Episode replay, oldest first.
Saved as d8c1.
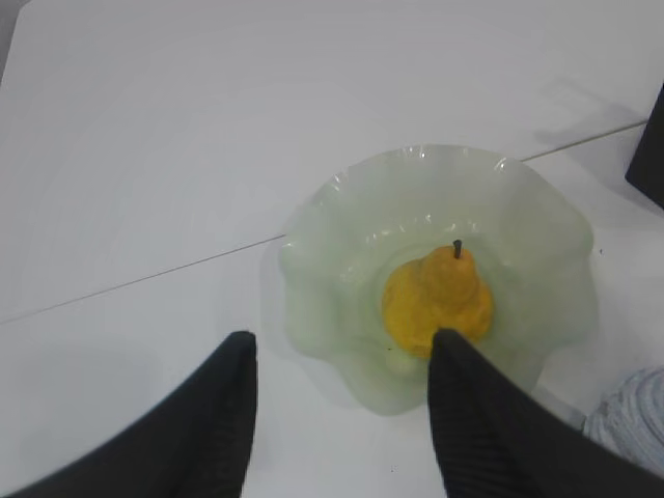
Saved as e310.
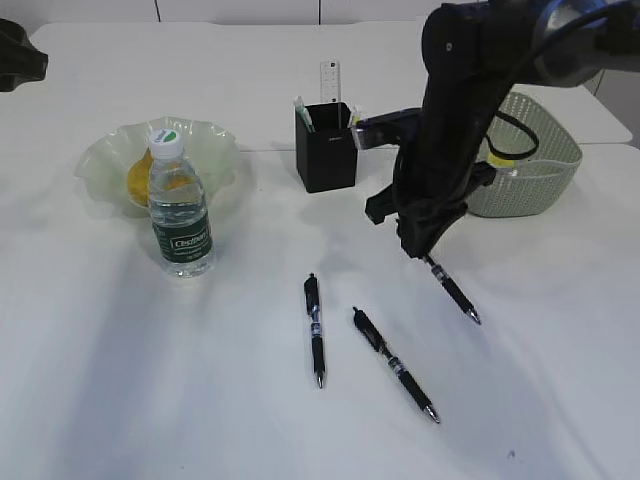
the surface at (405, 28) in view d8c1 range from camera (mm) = 619
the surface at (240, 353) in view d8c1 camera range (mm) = 104
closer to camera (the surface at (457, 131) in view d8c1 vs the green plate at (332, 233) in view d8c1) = green plate at (332, 233) in view d8c1
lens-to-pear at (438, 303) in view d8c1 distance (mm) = 326
